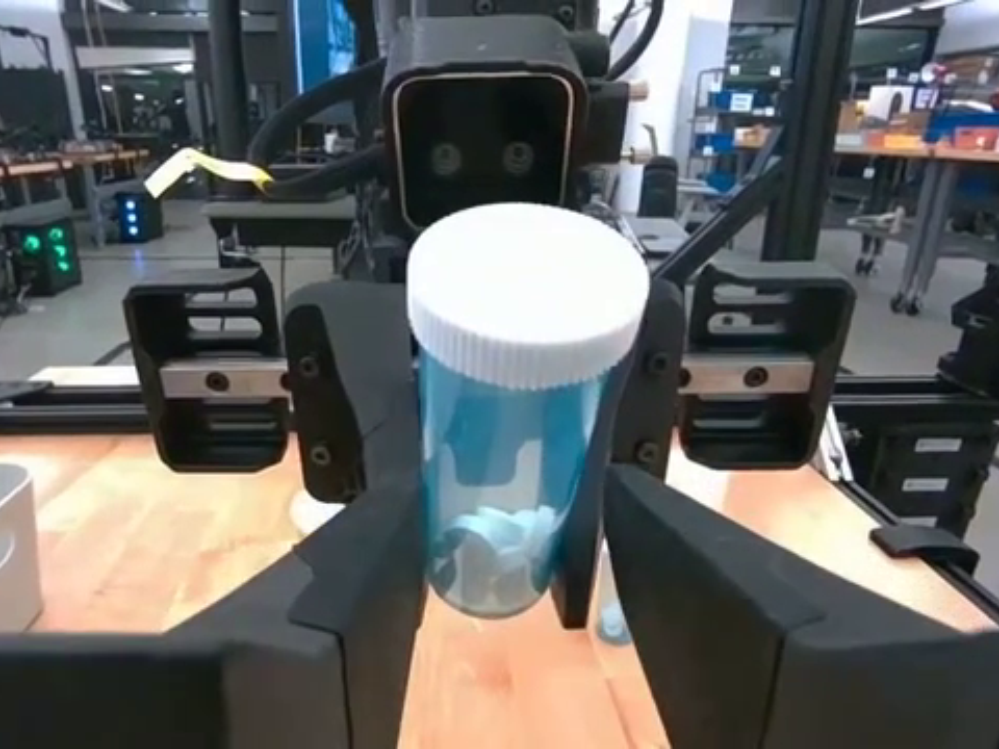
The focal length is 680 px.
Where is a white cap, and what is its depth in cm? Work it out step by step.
Location: (527, 279)
Edge pixels: (408, 296), (646, 296)
Apparent span = 646 − 408 = 238 px
True span ≈ 2.6 cm
Distance from the camera = focal length × true span ÷ apparent span = 680 × 2.6 ÷ 238 = 7.4 cm
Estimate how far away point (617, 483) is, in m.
0.100
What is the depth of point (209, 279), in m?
0.172
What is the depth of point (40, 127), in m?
4.562
